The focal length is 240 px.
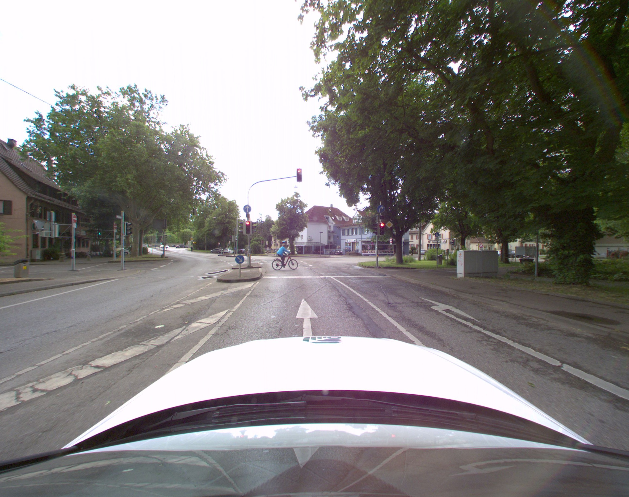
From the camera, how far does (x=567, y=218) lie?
8.42 m

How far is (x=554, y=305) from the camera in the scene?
18.4 ft

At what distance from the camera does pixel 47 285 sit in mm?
8998

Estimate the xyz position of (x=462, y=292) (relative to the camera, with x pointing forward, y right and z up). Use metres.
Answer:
(7.43, 4.53, -1.40)

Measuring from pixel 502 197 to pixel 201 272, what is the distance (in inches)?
624

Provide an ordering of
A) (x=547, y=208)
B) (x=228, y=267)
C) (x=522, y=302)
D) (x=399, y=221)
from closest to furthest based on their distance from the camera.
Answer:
(x=522, y=302) → (x=547, y=208) → (x=228, y=267) → (x=399, y=221)

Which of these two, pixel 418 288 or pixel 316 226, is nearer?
pixel 418 288

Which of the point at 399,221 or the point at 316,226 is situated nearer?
the point at 399,221

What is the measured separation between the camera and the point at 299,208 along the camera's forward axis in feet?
139

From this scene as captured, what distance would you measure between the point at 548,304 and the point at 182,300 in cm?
960

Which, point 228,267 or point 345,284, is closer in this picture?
point 345,284

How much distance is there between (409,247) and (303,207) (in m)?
41.1

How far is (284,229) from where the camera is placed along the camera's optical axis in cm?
4600

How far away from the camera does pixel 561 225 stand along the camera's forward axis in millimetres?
8470

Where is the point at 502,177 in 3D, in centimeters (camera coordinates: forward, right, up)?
(759, 593, 222)

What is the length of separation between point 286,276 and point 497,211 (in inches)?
384

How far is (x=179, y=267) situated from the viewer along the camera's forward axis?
19.7 meters

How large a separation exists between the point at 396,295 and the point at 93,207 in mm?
40505

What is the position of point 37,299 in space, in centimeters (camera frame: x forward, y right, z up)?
(719, -861, -158)

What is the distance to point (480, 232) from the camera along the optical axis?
31137 millimetres

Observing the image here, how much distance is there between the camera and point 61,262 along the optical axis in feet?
78.9

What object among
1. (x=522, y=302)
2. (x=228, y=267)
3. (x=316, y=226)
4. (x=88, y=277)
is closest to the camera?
(x=522, y=302)

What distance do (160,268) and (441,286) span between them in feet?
64.2
